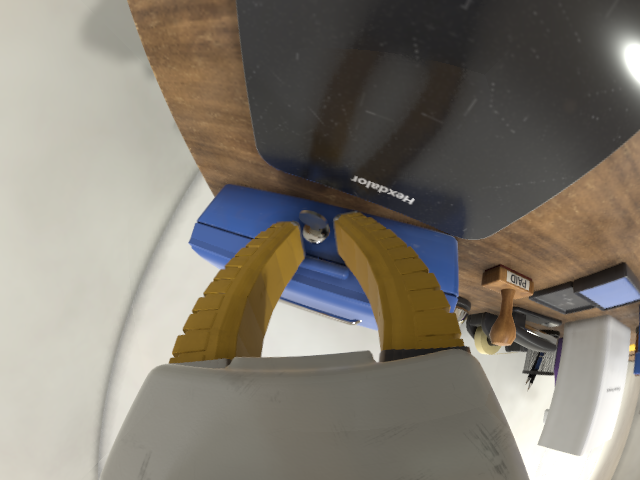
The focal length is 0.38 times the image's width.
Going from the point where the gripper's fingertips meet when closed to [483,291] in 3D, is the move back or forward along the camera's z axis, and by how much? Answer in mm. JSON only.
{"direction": "forward", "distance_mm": 107}

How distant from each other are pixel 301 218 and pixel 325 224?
0.063 ft

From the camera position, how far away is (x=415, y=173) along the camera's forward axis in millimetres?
120

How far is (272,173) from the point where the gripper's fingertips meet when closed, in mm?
76

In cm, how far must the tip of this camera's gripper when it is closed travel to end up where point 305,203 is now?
5.9

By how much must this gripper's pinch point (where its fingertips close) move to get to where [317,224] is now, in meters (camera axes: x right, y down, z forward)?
(-0.001, -0.010, 0.014)

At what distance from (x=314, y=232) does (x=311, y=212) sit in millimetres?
27

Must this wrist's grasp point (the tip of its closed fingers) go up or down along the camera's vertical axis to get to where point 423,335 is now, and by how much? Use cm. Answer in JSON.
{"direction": "down", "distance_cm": 2.9}

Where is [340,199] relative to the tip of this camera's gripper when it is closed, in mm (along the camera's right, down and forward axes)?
(18, -33, 36)

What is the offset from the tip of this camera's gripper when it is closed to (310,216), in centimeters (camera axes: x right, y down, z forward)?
(-0.6, -1.5, 0.6)

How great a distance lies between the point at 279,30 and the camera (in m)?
0.069

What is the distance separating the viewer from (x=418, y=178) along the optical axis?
4.81 inches

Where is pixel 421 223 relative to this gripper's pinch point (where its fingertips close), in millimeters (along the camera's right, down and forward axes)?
(86, -12, 24)

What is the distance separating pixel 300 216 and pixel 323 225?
18 mm

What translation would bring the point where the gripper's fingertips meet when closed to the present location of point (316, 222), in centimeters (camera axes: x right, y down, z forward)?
(-0.2, -1.1, 1.1)

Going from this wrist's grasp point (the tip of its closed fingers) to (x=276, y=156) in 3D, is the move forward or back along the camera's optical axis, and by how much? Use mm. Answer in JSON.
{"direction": "back", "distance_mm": 21}

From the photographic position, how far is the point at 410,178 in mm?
125

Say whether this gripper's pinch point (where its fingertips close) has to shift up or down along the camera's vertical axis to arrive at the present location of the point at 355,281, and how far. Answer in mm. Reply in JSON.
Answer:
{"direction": "down", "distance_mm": 32}

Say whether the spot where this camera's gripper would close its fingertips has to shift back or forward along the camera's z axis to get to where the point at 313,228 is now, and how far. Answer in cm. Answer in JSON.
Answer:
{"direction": "forward", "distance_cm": 2.4}

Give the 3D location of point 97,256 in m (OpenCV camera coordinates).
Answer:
(-0.372, 0.028, 0.288)
